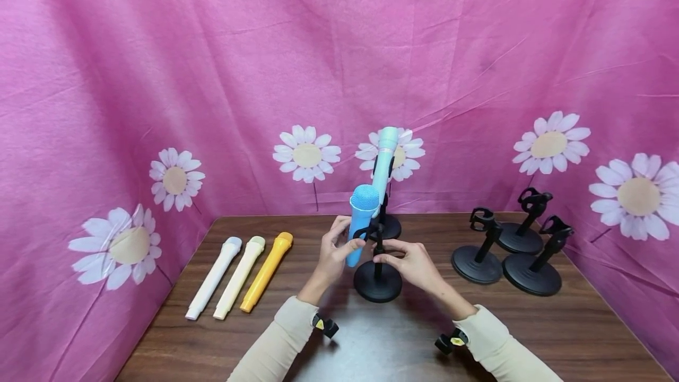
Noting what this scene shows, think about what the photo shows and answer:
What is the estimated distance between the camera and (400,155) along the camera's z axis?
2.172 feet

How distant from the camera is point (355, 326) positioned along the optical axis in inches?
20.43

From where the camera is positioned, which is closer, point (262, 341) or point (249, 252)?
point (262, 341)

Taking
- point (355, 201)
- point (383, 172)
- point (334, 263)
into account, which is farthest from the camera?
point (383, 172)

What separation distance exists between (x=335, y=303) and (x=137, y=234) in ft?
1.441

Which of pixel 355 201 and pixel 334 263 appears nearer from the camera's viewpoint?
pixel 355 201

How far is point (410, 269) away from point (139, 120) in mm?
644

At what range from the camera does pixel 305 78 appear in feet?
1.837

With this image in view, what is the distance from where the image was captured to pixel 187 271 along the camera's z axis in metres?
0.663

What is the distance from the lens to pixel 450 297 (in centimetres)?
42.1

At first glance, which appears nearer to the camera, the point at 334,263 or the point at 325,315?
the point at 334,263

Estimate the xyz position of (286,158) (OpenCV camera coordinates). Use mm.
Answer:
(-131, -101, 673)

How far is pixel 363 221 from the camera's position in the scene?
1.415ft

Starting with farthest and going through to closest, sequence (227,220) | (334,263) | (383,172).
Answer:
(227,220) > (383,172) > (334,263)

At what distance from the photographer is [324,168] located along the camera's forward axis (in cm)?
70.1

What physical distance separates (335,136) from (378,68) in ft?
0.660

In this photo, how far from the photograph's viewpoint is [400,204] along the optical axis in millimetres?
759

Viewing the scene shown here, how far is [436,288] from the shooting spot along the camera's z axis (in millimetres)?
426

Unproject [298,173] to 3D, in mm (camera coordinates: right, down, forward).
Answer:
(-102, -58, 706)

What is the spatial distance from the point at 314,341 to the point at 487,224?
44.1 centimetres

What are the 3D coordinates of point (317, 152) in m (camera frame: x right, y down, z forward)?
(-0.047, -0.118, 0.670)

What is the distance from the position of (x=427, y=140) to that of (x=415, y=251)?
334 millimetres

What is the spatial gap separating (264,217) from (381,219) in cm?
39.5
